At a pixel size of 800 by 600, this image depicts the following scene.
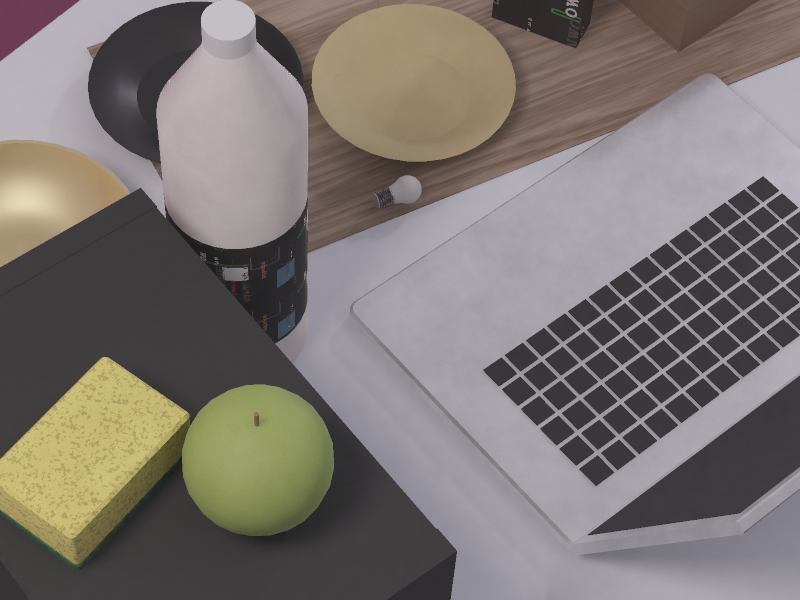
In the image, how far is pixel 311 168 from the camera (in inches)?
57.96

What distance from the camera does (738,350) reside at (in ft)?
4.545

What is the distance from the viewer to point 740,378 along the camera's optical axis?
1373 millimetres

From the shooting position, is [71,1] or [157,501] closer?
[157,501]

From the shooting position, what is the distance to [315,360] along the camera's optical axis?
4.540 ft

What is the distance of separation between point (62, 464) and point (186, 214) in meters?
0.221

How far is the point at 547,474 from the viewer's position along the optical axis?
4.352ft

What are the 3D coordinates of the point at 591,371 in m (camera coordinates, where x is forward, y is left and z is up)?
(1.372, -0.127, -0.047)

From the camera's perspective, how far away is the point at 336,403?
1366 millimetres

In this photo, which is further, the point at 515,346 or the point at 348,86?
the point at 348,86

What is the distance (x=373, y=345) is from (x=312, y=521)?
31.1 cm

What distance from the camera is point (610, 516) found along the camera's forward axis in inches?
51.44

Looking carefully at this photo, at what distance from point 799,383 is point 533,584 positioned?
0.721ft

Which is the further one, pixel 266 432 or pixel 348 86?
pixel 348 86

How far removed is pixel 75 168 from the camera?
4.676 feet

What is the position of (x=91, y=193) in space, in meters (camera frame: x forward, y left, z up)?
(1.424, 0.213, 0.073)
